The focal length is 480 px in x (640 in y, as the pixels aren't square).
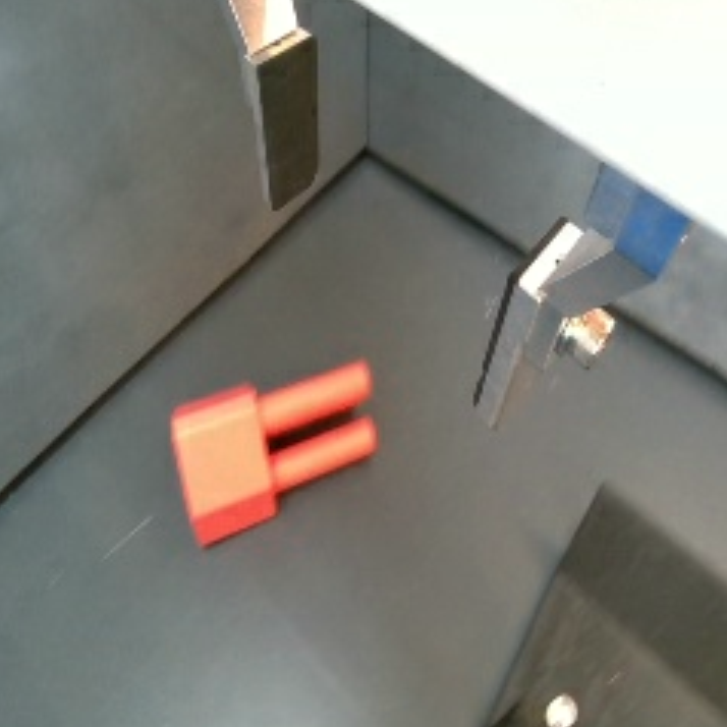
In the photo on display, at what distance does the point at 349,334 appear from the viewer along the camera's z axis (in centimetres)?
31.9

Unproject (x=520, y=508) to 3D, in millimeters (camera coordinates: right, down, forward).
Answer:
(86, 59, 262)

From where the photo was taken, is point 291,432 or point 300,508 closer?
point 300,508

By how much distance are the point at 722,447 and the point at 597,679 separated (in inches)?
5.51

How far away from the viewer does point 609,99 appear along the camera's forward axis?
66 mm

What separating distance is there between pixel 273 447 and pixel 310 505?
0.04 meters

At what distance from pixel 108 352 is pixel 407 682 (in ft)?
0.73

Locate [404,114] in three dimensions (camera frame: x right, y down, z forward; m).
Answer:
(0.033, -0.151, 0.388)

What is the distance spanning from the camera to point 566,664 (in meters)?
0.22

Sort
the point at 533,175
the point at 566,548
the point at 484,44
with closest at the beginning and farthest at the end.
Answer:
the point at 484,44, the point at 566,548, the point at 533,175

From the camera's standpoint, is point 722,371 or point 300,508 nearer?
point 300,508

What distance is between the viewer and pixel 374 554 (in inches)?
9.81

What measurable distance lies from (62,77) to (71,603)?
223 mm

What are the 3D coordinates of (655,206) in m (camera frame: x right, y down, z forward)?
(0.053, -0.021, 0.087)

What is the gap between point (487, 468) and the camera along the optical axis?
0.894 feet

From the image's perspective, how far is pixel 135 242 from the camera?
298mm

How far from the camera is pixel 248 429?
0.763 ft

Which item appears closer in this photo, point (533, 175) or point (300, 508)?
point (300, 508)

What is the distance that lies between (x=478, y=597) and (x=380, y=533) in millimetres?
55

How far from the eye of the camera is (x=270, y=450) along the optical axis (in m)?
0.28

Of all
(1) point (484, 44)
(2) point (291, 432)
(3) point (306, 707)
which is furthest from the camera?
(2) point (291, 432)

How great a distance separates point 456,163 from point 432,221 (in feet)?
0.12

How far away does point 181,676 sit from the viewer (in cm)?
22.1
